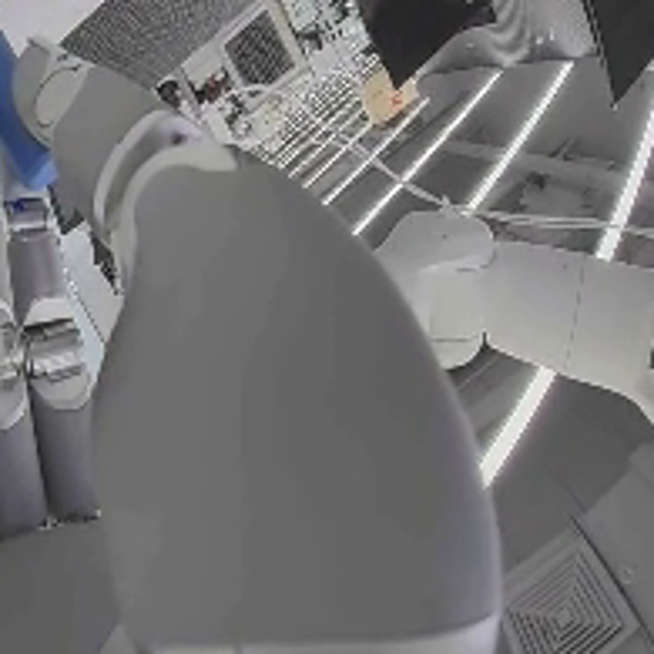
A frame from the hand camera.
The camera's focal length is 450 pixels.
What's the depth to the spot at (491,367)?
378.1 cm from the camera.

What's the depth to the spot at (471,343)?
46.2 cm from the camera.

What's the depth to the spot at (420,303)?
43.3 cm from the camera.

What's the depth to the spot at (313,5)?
323.7 cm from the camera.

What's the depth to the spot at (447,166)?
384.5 cm from the camera.

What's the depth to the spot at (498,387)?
365.9 cm from the camera.

